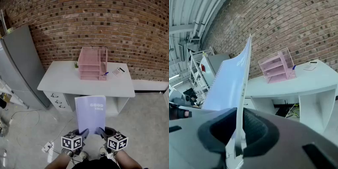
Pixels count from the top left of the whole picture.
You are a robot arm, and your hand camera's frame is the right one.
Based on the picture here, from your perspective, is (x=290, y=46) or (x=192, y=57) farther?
(x=192, y=57)

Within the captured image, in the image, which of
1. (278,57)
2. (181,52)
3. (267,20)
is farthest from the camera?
(181,52)

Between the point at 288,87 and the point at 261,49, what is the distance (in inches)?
29.12

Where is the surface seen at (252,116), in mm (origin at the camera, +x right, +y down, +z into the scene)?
(-1, 45, 87)

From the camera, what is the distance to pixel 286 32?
2.252 ft

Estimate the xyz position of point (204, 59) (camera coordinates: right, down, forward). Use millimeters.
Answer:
(-814, -409, 830)

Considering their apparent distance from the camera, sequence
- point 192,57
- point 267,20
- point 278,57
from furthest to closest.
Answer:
point 192,57 > point 267,20 > point 278,57

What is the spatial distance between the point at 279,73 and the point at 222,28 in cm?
151.3

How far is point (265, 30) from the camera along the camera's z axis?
77.2 cm

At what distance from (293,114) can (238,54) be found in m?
1.493

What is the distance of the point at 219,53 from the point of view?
1.416 meters

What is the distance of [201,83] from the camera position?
151.4 cm

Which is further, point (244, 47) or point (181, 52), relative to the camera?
point (181, 52)

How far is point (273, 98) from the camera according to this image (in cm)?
121.1

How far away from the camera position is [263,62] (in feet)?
2.264

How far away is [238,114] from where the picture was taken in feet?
0.333

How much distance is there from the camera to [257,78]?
120.0 centimetres

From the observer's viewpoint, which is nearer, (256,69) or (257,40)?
(257,40)

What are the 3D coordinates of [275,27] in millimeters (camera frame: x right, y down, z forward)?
(346, -779, 698)

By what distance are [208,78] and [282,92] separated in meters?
1.253

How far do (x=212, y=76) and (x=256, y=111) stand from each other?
1.115 m

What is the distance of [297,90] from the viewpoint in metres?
0.450

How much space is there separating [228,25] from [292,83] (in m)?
1.488
